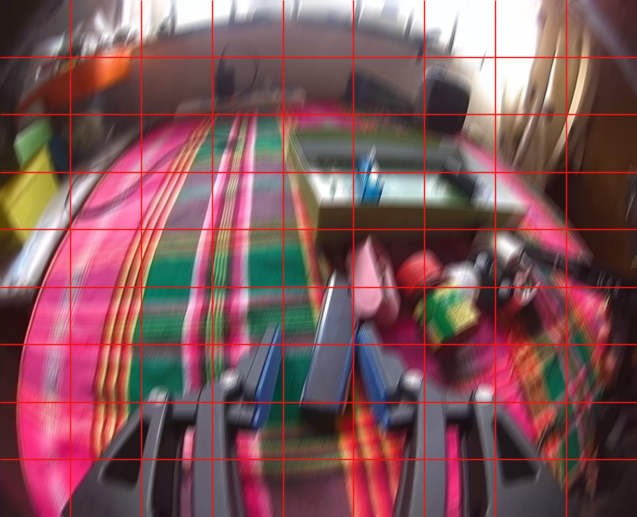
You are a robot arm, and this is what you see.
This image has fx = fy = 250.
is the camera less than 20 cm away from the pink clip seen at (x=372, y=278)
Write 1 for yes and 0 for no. 1
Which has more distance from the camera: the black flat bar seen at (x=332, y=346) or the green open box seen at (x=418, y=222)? green open box
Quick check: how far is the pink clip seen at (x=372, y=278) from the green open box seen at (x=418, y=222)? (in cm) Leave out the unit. 7.4
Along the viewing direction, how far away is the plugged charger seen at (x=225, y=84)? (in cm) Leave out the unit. 34.9
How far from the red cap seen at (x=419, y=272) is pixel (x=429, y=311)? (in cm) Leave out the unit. 2.5
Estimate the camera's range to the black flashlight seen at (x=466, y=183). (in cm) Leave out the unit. 23.2
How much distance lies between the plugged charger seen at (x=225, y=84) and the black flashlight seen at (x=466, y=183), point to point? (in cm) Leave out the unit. 45.0
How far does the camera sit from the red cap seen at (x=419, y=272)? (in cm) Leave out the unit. 13.3
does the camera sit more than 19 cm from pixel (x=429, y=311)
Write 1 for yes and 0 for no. 0
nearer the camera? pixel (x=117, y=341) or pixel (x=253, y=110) pixel (x=117, y=341)
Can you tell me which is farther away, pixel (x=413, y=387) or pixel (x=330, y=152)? pixel (x=330, y=152)
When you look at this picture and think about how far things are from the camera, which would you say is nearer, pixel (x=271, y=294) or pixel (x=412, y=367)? pixel (x=412, y=367)
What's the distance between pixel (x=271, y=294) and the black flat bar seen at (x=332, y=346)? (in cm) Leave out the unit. 5.1
